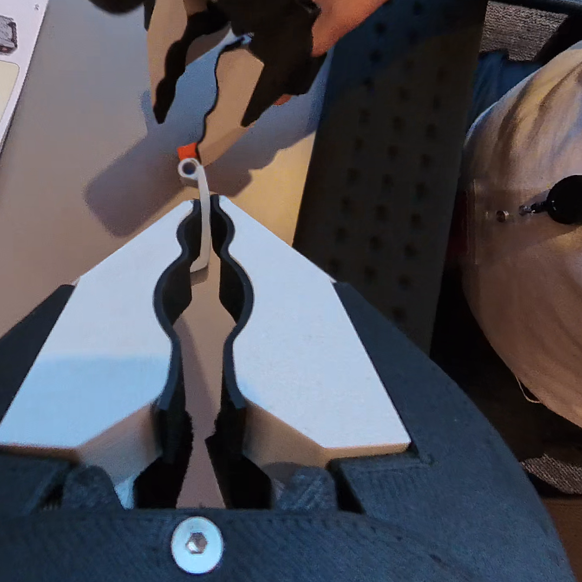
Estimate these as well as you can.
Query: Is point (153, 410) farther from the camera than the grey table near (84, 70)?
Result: no
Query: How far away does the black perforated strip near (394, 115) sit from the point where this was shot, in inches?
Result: Around 12.1 in.
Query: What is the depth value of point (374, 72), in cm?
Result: Approximately 30.6 cm.
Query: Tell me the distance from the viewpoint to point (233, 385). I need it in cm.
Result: Approximately 7.5 cm.
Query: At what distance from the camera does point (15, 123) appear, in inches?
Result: Point (15, 123) sits about 10.9 in away.
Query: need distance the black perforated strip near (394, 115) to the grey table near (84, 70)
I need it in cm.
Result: It's about 22.7 cm.
